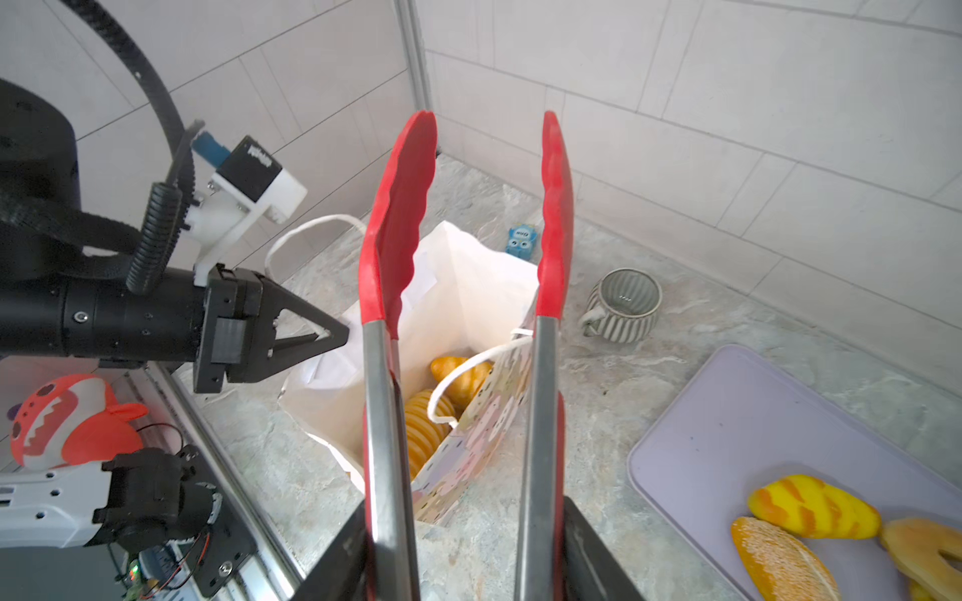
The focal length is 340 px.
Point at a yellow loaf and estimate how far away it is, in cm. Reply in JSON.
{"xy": [799, 504], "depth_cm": 37.4}
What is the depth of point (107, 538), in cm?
34.8
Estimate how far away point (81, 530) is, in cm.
32.1
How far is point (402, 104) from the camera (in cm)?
75.2
